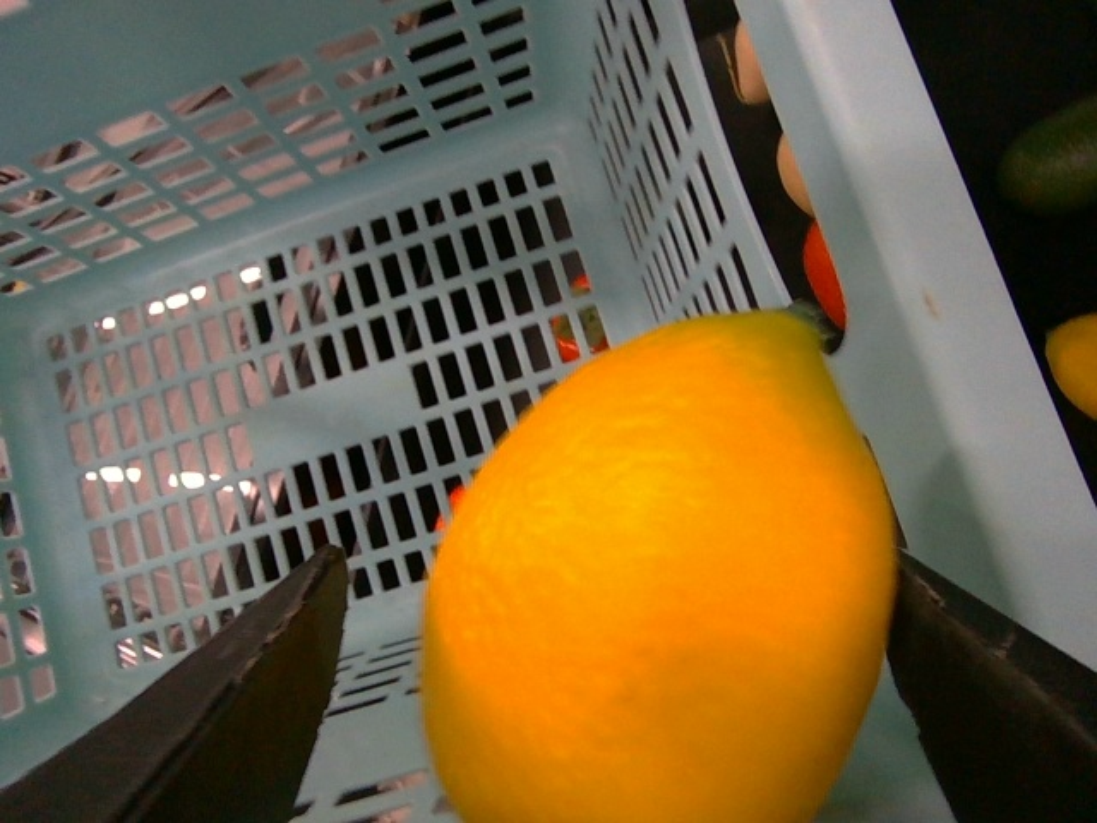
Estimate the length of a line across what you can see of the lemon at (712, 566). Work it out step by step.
Real size ~ 5.9 cm
Edge pixels: (432, 566), (897, 566)
Size in the image = 897 - 432 = 465 px
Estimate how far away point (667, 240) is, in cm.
25.2
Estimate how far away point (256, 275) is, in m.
0.343
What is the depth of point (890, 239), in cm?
11.0
